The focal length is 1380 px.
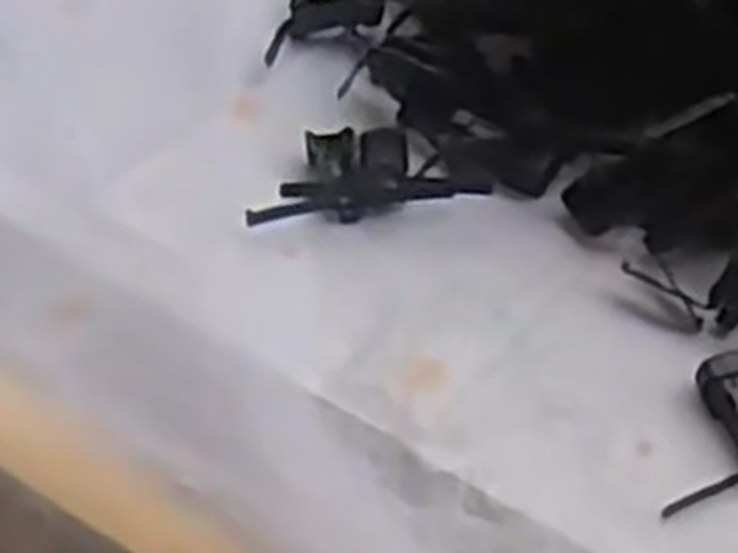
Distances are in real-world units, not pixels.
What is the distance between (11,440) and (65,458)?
2.3 centimetres

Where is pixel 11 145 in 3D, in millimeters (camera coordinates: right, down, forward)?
(-149, -55, 598)

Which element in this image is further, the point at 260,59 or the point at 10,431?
the point at 260,59

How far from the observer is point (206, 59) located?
25.26 inches

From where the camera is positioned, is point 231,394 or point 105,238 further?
point 105,238

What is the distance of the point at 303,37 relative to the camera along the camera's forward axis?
65.3cm

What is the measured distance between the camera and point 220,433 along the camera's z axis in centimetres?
48.2

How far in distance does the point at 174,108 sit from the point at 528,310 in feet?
0.63

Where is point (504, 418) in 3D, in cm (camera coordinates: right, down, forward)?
(4.8, 5.0, 48.8)

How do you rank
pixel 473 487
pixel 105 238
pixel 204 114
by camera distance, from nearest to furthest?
pixel 473 487, pixel 105 238, pixel 204 114

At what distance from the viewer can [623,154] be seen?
0.55 m

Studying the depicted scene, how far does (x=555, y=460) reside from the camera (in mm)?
475

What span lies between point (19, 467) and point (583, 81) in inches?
10.76

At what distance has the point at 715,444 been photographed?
0.47 metres

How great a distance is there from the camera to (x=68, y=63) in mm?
641

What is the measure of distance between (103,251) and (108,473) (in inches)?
4.27

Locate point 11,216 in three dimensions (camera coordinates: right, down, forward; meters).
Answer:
(-0.140, -0.023, 0.561)

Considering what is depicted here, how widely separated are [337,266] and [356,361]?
0.05 m

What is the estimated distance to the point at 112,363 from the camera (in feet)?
1.65

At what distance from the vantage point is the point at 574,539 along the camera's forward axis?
451 mm

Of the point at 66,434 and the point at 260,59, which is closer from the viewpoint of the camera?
the point at 66,434

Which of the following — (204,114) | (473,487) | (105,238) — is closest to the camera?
(473,487)

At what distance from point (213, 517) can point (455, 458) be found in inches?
3.30
